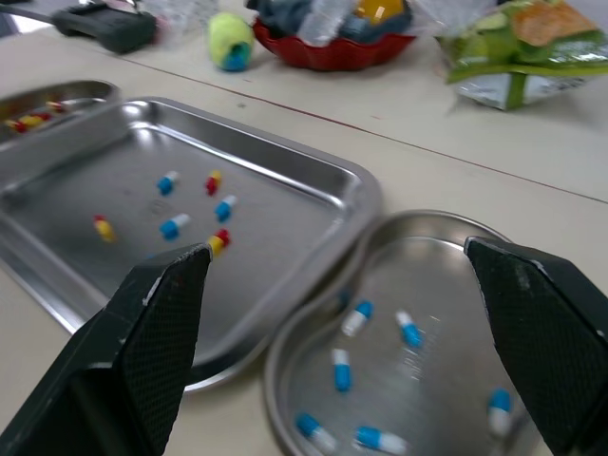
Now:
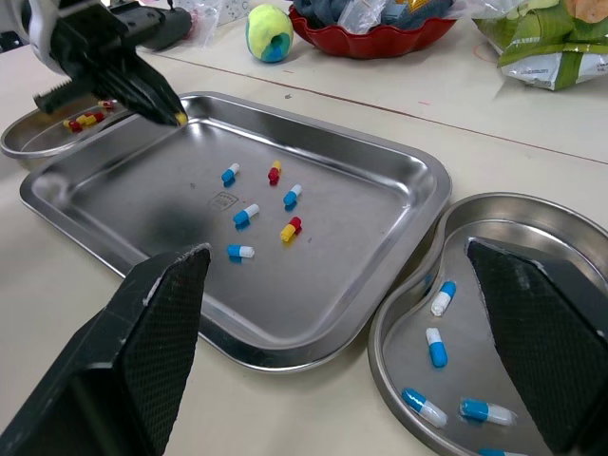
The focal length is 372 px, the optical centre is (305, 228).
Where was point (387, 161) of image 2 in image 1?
[324, 175]
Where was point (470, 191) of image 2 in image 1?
[401, 207]
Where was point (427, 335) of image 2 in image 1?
[333, 357]
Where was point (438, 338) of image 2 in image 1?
[343, 360]
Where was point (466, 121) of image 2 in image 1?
[414, 136]
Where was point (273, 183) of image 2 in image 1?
[209, 193]
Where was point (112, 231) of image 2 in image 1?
[34, 237]
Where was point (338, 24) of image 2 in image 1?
[297, 35]
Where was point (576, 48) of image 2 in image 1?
[522, 70]
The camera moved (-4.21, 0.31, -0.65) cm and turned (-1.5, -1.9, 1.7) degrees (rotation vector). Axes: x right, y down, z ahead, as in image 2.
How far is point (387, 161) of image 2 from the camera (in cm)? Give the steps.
Same point in image 1: (324, 175)
Lens distortion: small
Corrected for the turn = (324, 175) rotated by (1.5, 1.9, -1.7) degrees = (335, 164)
Parallax in x = 335 - 387 = -52 px
Pixels from centre = 335 - 305 = 30 px
Depth = (focal length · move right - pixels from centre · move ahead) / parallax = (372 · (-4.21) - 30 · (-0.65)) / (-52) = (-1566.12 - (-19.5)) / (-52) = -1546.62 / (-52) = 29.7 cm
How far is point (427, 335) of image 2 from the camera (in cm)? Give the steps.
Same point in image 1: (333, 357)
Lens distortion: small
Corrected for the turn = (333, 357) rotated by (1.5, 1.9, -1.7) degrees = (349, 346)
Parallax in x = 349 - 427 = -78 px
Pixels from centre = 349 - 305 = 44 px
Depth = (focal length · move right - pixels from centre · move ahead) / parallax = (372 · (-4.21) - 44 · (-0.65)) / (-78) = (-1566.12 - (-28.6)) / (-78) = -1537.52 / (-78) = 19.7 cm
